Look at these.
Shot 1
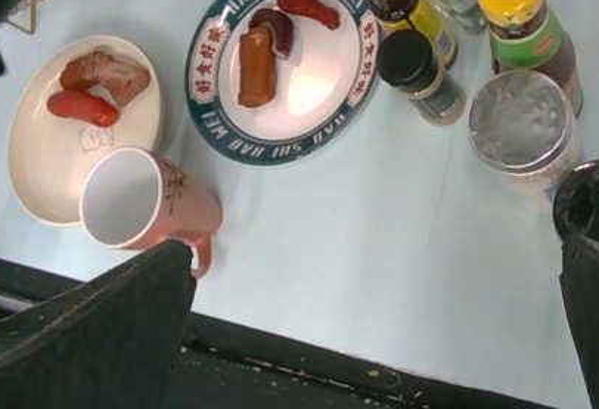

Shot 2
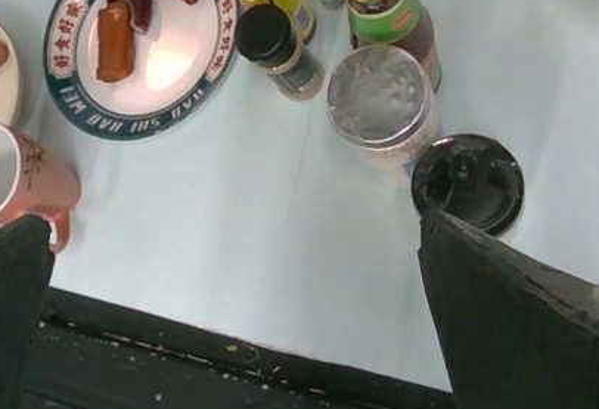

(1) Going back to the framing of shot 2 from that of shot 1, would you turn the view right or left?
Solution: right
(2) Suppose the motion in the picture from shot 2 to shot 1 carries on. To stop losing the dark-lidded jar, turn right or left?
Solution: right
